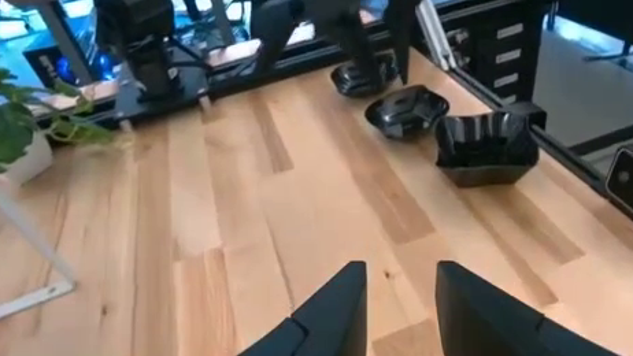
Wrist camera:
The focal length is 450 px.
Answer this for the image: the spot at [45, 104] closer to the camera than the spot at [611, 60]? True or false?
true
Give me the range from the camera to the spot at [226, 247]. Give it in meters. A rough figure will do.
around 0.40 meters
Depth of the spot at [488, 128] from the viewer in meters? A rough figure will do.
around 0.42 meters
For this image, determine the depth of the spot at [339, 10]. Give it in meters. A rough figure will do.
around 0.35 meters
Range to the spot at [519, 171] in meters? A rough figure will do.
around 0.37 meters
How much is the distance from the spot at [202, 144] to the spot at [339, 10] in meters? A rough figure will do.
around 0.27 meters
What's the z-distance of the spot at [202, 144] from the camera in meters? A rough figure will do.
around 0.55 meters
